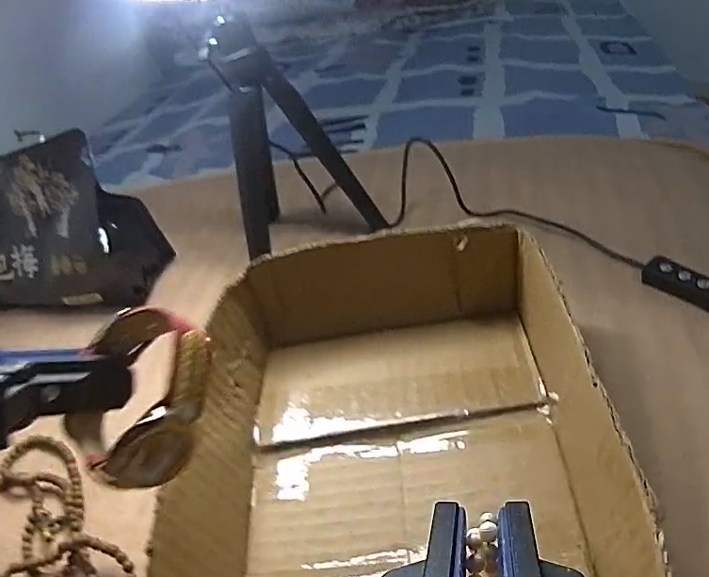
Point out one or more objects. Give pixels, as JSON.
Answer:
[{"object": "brown bead necklace", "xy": [41, 526]}]

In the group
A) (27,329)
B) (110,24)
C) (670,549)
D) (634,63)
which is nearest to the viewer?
(670,549)

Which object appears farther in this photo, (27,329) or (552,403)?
(27,329)

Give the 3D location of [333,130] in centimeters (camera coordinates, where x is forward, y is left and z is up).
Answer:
(68.2, 3.0, 18.9)

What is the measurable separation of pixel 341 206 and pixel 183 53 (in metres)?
0.873

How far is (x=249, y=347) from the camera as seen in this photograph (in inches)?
12.91

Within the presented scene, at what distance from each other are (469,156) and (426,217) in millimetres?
106

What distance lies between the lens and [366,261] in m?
0.328

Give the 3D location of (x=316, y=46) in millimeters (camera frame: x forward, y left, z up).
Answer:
(1049, 89, 463)

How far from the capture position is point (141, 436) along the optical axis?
167 millimetres

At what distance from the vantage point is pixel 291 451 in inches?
11.43

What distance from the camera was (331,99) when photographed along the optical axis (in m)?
0.785

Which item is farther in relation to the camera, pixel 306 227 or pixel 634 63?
pixel 634 63

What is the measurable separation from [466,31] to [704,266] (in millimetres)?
777

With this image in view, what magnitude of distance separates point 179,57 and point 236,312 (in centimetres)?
103.3

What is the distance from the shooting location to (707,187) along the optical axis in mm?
421

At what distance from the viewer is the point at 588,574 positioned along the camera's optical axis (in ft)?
0.647

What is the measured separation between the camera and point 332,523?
25.2cm
